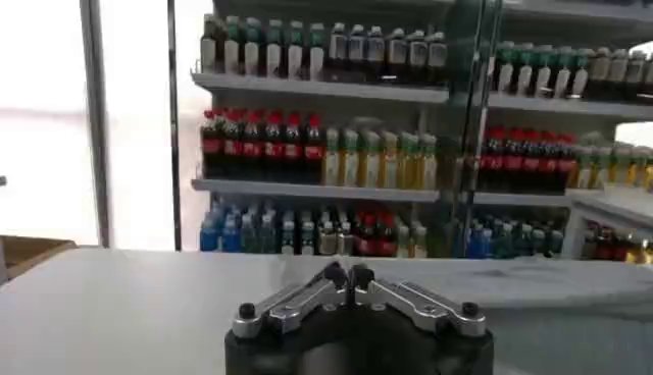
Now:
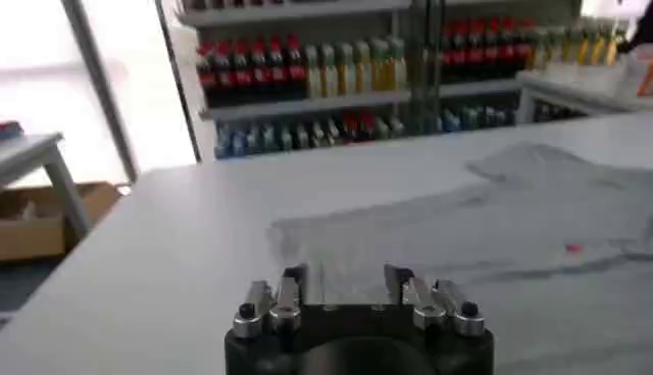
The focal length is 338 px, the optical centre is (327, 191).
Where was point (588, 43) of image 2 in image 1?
[636, 169]
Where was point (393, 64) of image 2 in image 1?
[422, 160]
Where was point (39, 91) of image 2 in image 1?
[31, 133]
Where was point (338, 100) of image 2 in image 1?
[355, 189]
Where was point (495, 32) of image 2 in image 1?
[535, 143]
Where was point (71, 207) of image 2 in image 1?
out of view
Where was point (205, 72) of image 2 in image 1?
[209, 137]
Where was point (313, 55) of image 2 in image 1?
[334, 137]
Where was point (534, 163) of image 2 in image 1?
out of view
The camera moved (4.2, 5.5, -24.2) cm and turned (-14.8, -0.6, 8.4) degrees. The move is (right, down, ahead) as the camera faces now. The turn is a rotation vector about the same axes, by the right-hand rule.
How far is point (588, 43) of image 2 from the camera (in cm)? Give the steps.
Match in image 1: (636, 169)
Lens distortion: small
Corrected for the turn = (636, 169) rotated by (14.8, 0.6, -8.4) degrees = (651, 27)
Parallax in x = 651 - 588 = 63 px
Pixels from centre = 651 - 327 = 324 px
Depth = (focal length * move right - pixels from centre * move ahead) / parallax = (338 * 4.2 - 324 * (-24.2)) / 63 = (1419.6 - (-7840.8)) / 63 = 9260.4 / 63 = 147.0 cm
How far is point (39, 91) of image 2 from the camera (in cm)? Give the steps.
Match in image 1: (31, 133)
Lens distortion: small
Corrected for the turn = (31, 133) rotated by (14.8, 0.6, -8.4) degrees = (6, 86)
Parallax in x = 6 - 39 = -33 px
Pixels from centre = 6 - 327 = -321 px
Depth = (focal length * move right - pixels from centre * move ahead) / parallax = (338 * 4.2 - (-321) * (-24.2)) / (-33) = (1419.6 - 7768.2) / (-33) = -6348.6 / (-33) = 192.4 cm
